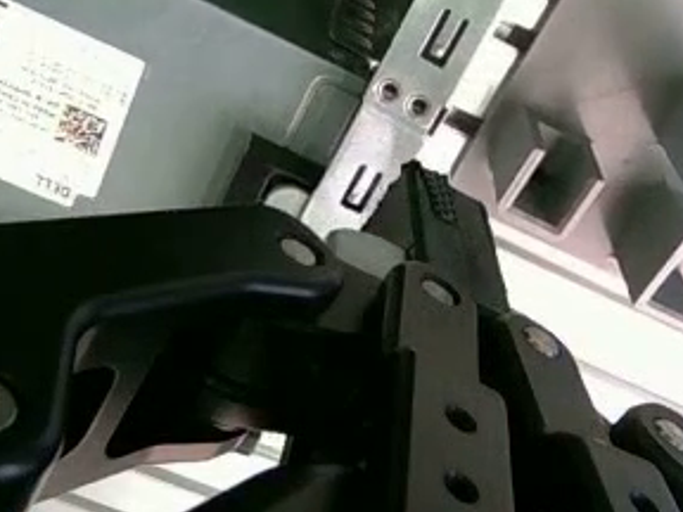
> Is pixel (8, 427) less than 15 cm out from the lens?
yes
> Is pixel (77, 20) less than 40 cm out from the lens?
yes
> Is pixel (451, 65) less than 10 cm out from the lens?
no
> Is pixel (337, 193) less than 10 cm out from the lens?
no
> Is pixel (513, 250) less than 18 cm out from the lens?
no
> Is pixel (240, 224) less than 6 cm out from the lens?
no
